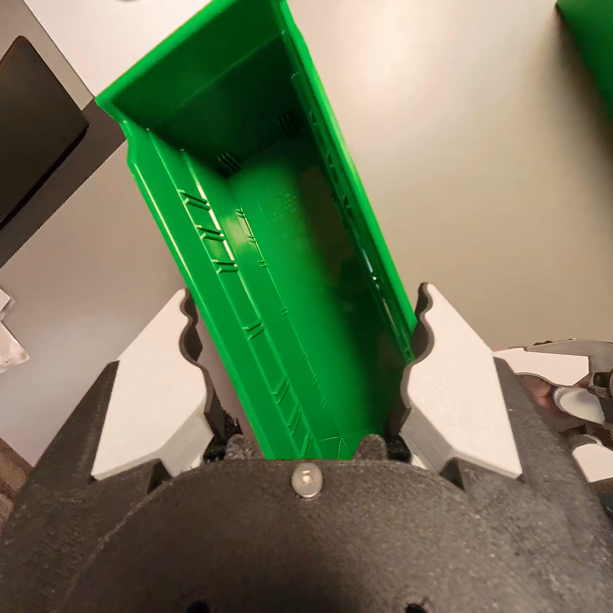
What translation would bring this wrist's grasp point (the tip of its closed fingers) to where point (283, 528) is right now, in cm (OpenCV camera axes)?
(-0.4, 5.4, -10.8)

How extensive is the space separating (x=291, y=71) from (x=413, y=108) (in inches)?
5.69

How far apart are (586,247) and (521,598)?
1.135 ft

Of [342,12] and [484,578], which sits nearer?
[484,578]

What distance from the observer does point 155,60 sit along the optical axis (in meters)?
0.12

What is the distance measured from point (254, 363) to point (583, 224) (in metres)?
0.34

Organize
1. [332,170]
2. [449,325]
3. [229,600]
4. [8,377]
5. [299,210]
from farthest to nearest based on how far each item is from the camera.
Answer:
[8,377], [299,210], [332,170], [449,325], [229,600]

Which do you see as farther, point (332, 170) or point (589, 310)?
point (589, 310)

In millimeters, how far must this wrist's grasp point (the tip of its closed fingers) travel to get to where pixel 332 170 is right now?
68

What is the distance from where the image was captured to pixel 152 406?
68 millimetres

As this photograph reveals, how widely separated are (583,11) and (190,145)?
1.017ft

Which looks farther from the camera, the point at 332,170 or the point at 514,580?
the point at 332,170

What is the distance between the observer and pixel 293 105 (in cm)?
18.4

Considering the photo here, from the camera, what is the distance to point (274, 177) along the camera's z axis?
22.3 cm

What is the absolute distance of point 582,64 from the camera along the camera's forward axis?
215 mm

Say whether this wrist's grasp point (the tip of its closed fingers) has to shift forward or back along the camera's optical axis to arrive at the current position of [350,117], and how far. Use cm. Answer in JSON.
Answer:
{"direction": "forward", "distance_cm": 9.6}

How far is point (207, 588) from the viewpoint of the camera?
0.04 meters

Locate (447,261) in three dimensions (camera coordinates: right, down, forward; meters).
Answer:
(0.152, -0.048, 0.278)

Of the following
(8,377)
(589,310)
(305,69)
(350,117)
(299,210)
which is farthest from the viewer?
(8,377)

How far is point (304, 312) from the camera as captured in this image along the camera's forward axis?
0.787 ft

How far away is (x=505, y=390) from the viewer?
7.2cm

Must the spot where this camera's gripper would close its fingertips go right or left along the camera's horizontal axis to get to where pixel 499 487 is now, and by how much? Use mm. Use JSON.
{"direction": "right", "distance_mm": 39}

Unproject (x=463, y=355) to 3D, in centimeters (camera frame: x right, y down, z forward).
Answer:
(5.1, 1.6, 8.3)

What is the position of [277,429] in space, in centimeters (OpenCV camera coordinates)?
(-1.9, 8.1, 16.9)

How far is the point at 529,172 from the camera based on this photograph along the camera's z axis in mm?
243

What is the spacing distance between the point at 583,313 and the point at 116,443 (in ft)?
1.33

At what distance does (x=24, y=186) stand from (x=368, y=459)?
18.45 inches
